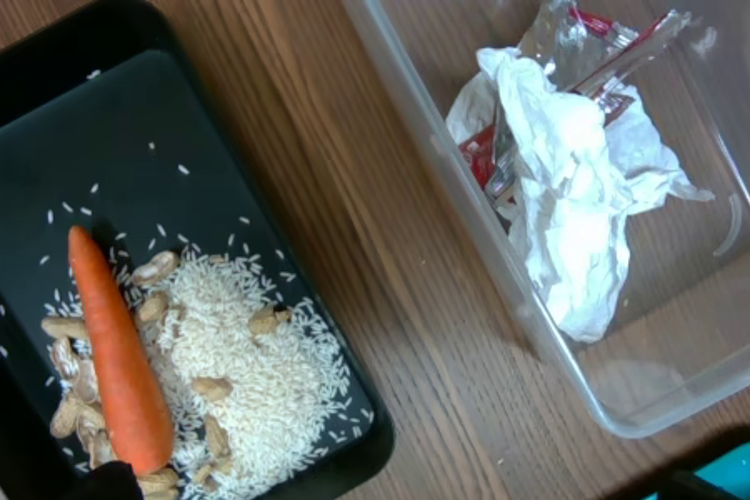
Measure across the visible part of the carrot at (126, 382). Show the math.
True span ≈ 13.6 cm
Edge pixels: (80, 226), (153, 471)
Span in pixels = √((153 − 80)² + (471 − 226)²) = 256 px
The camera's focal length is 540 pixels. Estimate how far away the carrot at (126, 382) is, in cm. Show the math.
Distance = focal length × true span ÷ span in pixels = 540 × 13.6 ÷ 256 = 28.7 cm
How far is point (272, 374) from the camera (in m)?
0.30
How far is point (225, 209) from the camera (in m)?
0.30
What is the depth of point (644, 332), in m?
0.33
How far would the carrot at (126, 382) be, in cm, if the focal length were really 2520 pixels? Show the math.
Distance = focal length × true span ÷ span in pixels = 2520 × 13.6 ÷ 256 = 133.9 cm
